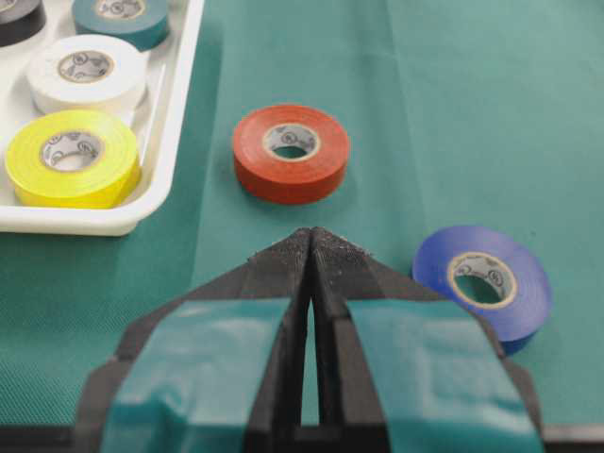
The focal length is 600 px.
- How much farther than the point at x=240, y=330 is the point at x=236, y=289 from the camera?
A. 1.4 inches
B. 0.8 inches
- B
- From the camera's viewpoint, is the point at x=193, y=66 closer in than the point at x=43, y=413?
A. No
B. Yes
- A
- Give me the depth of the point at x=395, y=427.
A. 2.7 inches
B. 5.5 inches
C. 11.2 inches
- A
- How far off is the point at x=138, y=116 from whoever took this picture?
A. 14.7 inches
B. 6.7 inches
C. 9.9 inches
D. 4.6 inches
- A
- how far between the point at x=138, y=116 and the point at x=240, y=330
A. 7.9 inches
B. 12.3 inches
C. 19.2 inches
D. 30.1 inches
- B
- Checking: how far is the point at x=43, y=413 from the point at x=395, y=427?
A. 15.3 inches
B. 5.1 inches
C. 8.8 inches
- C
